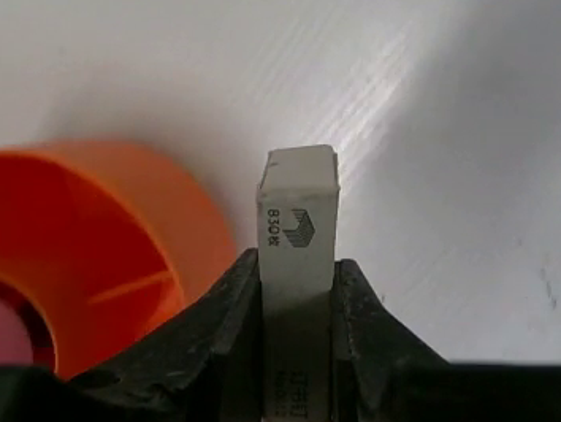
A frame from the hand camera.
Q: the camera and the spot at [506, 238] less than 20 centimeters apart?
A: No.
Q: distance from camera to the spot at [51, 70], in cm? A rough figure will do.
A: The spot at [51, 70] sits about 35 centimeters away.
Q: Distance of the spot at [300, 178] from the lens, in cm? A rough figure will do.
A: Close to 11 centimeters.
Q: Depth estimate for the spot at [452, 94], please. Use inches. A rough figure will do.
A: Depth: 12 inches.
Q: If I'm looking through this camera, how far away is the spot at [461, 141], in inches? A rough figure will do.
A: 12 inches or so.
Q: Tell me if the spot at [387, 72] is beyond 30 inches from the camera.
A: No.
